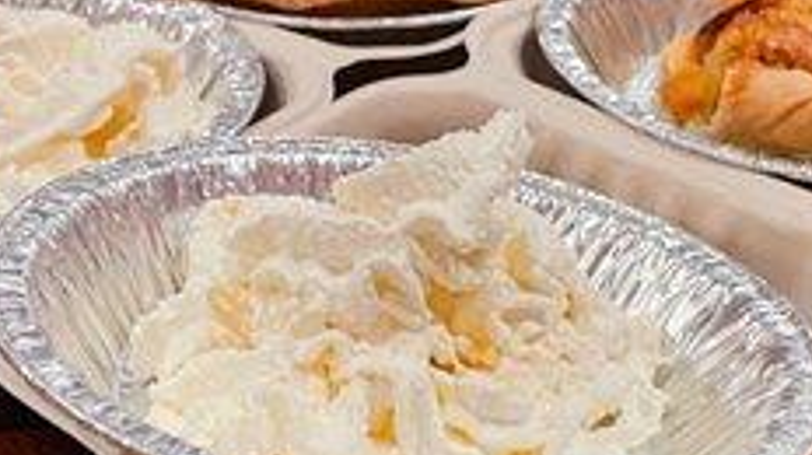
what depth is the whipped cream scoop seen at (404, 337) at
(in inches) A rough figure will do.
Roughly 12 in.

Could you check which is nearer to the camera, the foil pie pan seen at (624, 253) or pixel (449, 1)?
The foil pie pan seen at (624, 253).

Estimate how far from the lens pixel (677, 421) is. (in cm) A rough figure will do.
Roughly 31 cm.

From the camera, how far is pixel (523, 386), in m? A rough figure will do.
Roughly 0.31 m.

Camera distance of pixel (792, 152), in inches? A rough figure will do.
Roughly 15 in.

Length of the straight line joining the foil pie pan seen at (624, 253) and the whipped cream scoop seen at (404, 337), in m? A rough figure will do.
Roughly 0.05 m.

